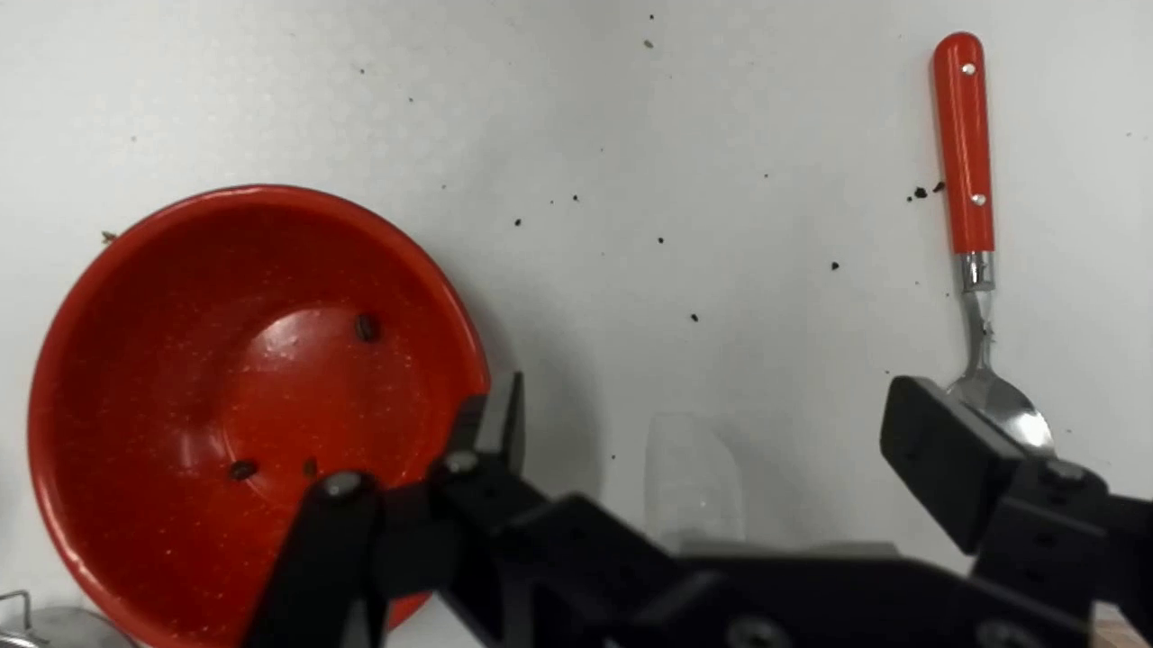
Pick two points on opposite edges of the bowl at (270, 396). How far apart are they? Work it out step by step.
Physical size ≈ 16.7 cm
Edge pixels: (58, 551), (403, 234)
Size in pixels = √((403 − 58)² + (551 − 234)²) = 469 px
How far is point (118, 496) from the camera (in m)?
0.254
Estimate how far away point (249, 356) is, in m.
0.285
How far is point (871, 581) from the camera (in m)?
0.091
